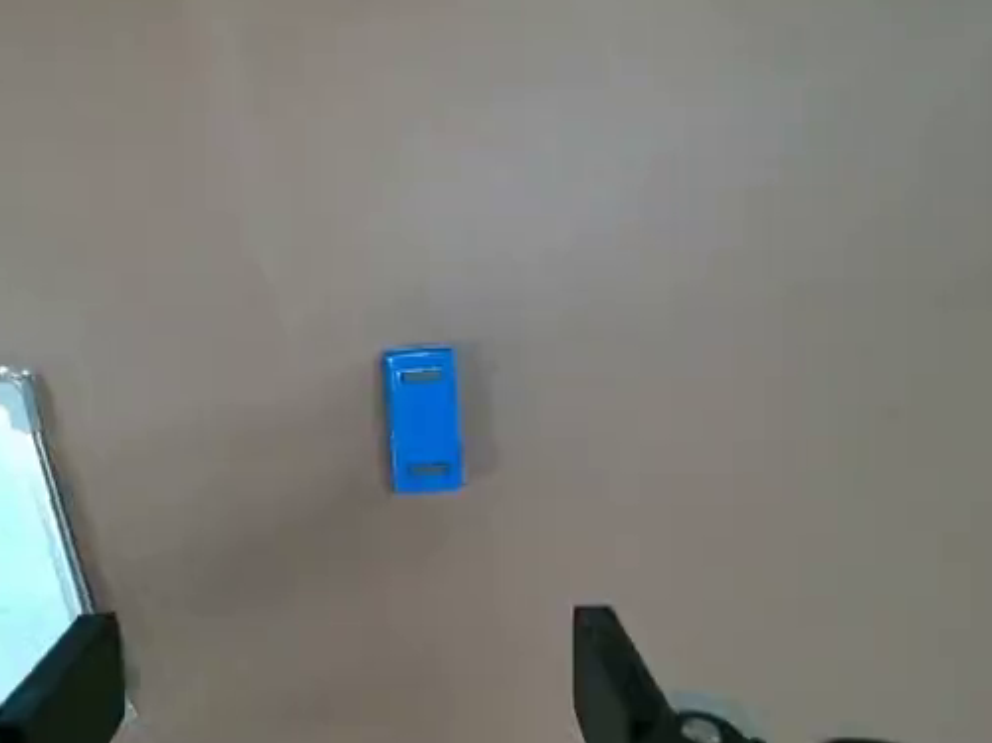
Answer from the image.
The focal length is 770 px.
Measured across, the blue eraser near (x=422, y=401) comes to 5.4 cm.
